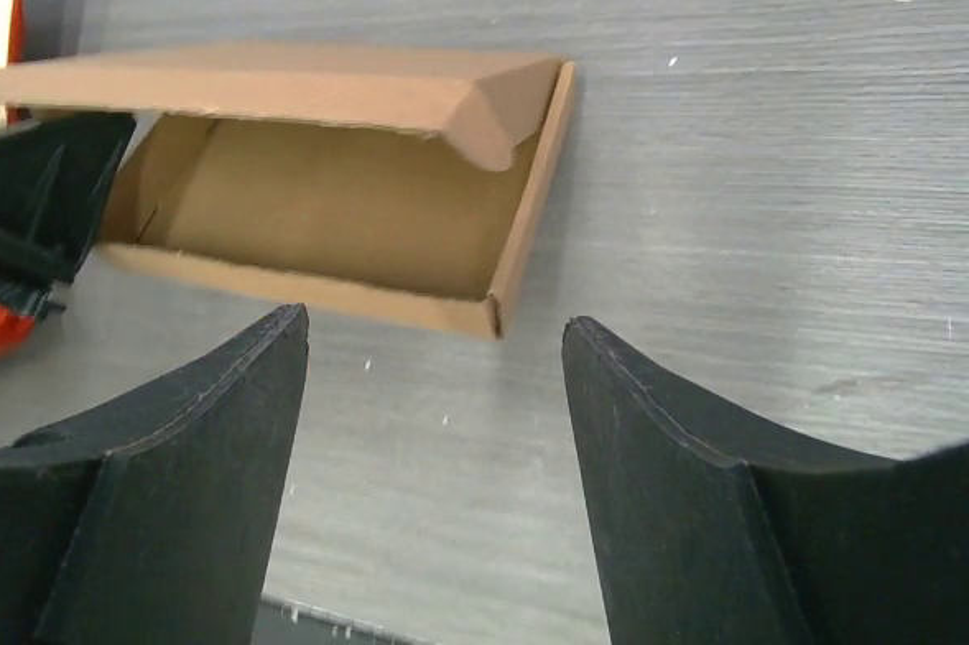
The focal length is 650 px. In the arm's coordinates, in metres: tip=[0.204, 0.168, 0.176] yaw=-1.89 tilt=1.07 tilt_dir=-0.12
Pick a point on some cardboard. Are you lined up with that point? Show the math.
Cardboard: at (341, 176)
Where the gripper would land if lowered straight down: (557, 341)
Offset right in the image ≈ -0.105 m
Offset up in the image ≈ 0.083 m
Image right, in the arm's axes = (cos(yaw), sin(yaw)) = (cos(-1.89), sin(-1.89)) = (-0.314, -0.949)
Image up, in the arm's axes = (-sin(yaw), cos(yaw)) = (0.949, -0.314)
Move = offset right × image right + offset up × image up = -0.105 × (-0.314, -0.949) + 0.083 × (0.949, -0.314) = (0.112, 0.074) m
New position = tip + move = (0.204, 0.168) + (0.112, 0.074) = (0.316, 0.242) m
Length of the move = √(0.112² + 0.074²) = 0.134 m
Lined up (within 0.02 m)? 0.134 ≥ 0.02, so no
